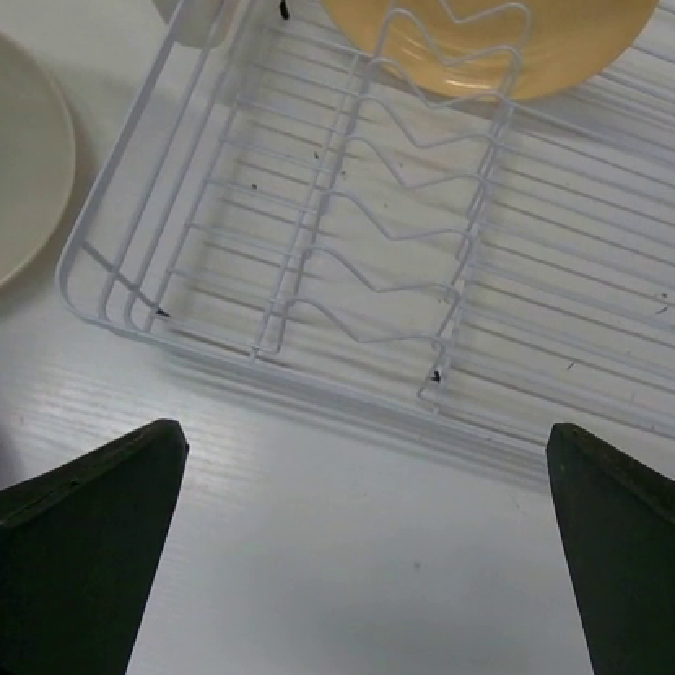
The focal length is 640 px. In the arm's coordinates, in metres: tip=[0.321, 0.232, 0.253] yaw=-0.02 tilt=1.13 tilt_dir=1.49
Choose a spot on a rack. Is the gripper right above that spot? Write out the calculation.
Rack: pixel (474, 270)
Where the gripper would land: (332, 487)
Gap right in the image ≈ 0.089 m
Gap up in the image ≈ 0.140 m
Image right, in the arm's axes = (cos(yaw), sin(yaw)) = (cos(-0.02), sin(-0.02)) = (1.000, -0.020)
Image up, in the arm's axes = (-sin(yaw), cos(yaw)) = (0.020, 1.000)
Move = gap right × image right + gap up × image up = 0.089 × (1.000, -0.020) + 0.140 × (0.020, 1.000) = (0.092, 0.138) m
New position = tip + move = (0.321, 0.232) + (0.092, 0.138) = (0.413, 0.370) m
Length of the move = √(0.092² + 0.138²) = 0.166 m
Lined up (within 0.02 m)? 0.166 ≥ 0.02, so no
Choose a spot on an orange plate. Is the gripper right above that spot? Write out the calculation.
Orange plate: pixel (589, 13)
Where the gripper would land: (332, 487)
Gap right in the image ≈ 0.133 m
Gap up in the image ≈ 0.253 m
Image right, in the arm's axes = (cos(yaw), sin(yaw)) = (cos(-0.02), sin(-0.02)) = (1.000, -0.020)
Image up, in the arm's axes = (-sin(yaw), cos(yaw)) = (0.020, 1.000)
Move = gap right × image right + gap up × image up = 0.133 × (1.000, -0.020) + 0.253 × (0.020, 1.000) = (0.138, 0.250) m
New position = tip + move = (0.321, 0.232) + (0.138, 0.250) = (0.459, 0.482) m
Length of the move = √(0.138² + 0.250²) = 0.286 m
Lined up (within 0.02 m)? 0.286 ≥ 0.02, so no
